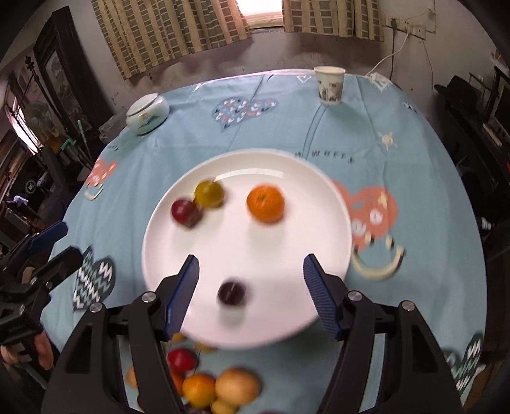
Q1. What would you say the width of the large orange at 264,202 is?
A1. 44 mm

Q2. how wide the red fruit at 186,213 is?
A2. 41 mm

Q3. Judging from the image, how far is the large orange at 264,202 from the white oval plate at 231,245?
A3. 69 mm

